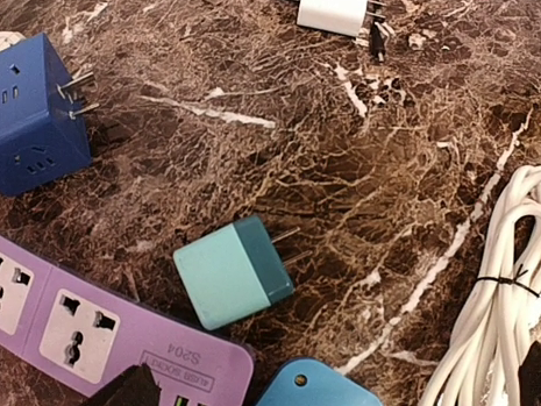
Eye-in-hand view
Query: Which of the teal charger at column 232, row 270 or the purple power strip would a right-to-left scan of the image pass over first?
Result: The teal charger.
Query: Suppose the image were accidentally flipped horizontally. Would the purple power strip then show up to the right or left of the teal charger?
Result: Right.
